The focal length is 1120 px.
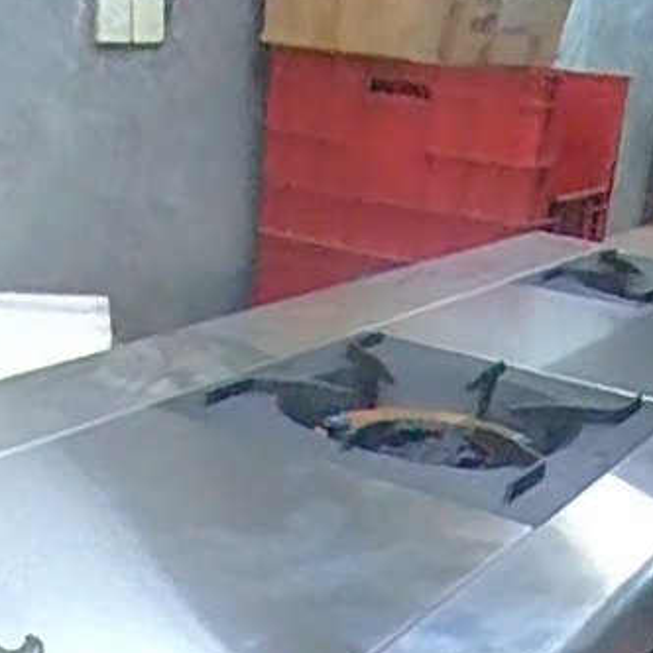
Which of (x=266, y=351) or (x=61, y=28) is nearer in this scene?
(x=266, y=351)

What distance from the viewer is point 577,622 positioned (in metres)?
0.56

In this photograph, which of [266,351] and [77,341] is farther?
[77,341]

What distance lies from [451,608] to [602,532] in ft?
3.06

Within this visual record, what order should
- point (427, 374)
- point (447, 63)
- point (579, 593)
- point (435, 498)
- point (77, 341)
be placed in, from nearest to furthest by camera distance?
1. point (579, 593)
2. point (435, 498)
3. point (427, 374)
4. point (77, 341)
5. point (447, 63)

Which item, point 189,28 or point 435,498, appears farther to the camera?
point 189,28

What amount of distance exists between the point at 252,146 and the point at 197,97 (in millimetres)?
165

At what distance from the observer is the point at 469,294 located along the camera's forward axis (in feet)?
4.17

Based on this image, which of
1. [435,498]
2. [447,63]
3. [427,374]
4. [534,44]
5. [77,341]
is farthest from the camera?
[534,44]

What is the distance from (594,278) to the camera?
4.407ft

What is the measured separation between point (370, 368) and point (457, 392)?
73mm

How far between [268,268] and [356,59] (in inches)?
15.55

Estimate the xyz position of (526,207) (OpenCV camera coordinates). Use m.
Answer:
(0.314, -0.186, 1.768)

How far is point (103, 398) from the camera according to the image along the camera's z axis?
0.79m

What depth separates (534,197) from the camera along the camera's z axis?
174.8 centimetres

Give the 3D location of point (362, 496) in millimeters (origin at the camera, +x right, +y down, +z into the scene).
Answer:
(22, 104, 677)

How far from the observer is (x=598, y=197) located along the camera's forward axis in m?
1.86

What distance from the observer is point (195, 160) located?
179.5 centimetres

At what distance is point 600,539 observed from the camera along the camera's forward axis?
1418 mm

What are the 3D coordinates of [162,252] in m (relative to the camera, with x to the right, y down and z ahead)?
(-0.250, -0.111, 1.733)

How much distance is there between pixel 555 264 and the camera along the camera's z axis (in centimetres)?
132.4

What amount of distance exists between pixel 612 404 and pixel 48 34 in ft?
3.27

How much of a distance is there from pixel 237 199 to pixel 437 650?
143.0 centimetres
